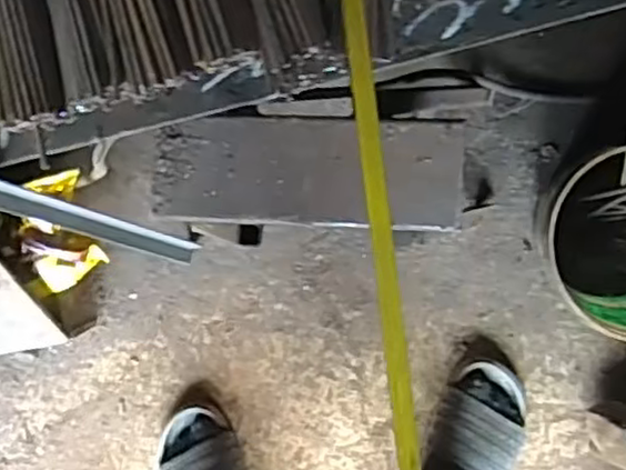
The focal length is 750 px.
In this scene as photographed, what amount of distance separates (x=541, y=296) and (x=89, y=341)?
1.915 ft

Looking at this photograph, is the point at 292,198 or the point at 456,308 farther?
the point at 456,308

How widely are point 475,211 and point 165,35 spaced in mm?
509

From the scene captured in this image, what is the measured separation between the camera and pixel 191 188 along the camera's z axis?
680 millimetres

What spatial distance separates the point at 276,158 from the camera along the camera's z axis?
0.665 metres

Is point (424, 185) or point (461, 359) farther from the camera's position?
point (461, 359)

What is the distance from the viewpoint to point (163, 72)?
521 mm

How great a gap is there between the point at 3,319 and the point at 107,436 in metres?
0.230

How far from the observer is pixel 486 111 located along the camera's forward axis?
0.901 meters

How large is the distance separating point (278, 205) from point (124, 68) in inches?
7.63

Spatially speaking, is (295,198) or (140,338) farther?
(140,338)

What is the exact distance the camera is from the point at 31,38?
548 millimetres

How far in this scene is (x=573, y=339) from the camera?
0.922 metres

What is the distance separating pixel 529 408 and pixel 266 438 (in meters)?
0.333

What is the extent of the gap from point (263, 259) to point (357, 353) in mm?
168

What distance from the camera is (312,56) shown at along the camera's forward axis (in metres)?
0.517

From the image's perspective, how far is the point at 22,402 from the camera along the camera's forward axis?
1042mm

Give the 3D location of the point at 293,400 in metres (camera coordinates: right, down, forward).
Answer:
(-0.024, 0.210, 0.983)

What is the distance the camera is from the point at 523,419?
92.5cm

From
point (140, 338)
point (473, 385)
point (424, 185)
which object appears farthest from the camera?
point (140, 338)

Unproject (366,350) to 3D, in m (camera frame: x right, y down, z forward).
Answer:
(0.068, 0.143, 0.954)

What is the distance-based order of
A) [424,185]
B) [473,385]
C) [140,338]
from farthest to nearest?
[140,338], [473,385], [424,185]

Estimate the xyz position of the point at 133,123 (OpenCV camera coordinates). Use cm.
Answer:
(-13.5, -8.4, 56.7)
